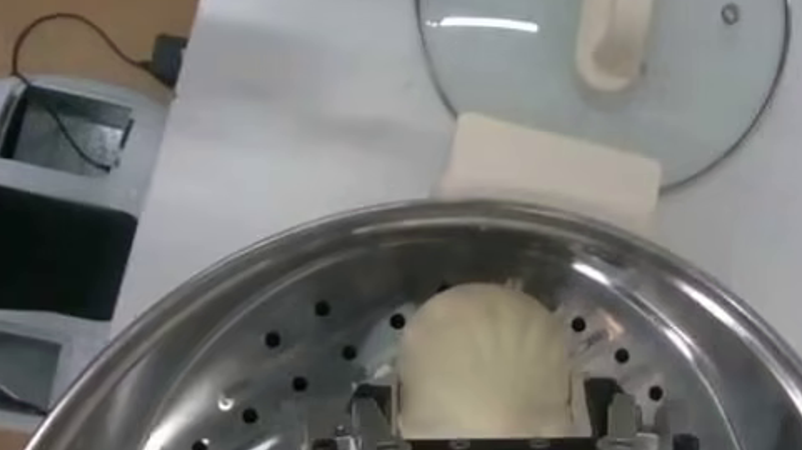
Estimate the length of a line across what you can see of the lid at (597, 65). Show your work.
Physical size ≈ 26.7 cm
Edge pixels: (429, 65), (782, 65)
Apparent size = 782 − 429 = 353 px
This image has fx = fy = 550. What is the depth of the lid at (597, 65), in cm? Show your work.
Distance = focal length × physical size ÷ apparent size = 550 × 26.7 ÷ 353 = 41.6 cm
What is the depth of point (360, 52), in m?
0.399
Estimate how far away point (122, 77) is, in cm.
110.1
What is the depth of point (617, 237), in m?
0.225
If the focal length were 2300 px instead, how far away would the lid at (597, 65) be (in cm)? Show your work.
Distance = focal length × physical size ÷ apparent size = 2300 × 26.7 ÷ 353 = 174.0 cm
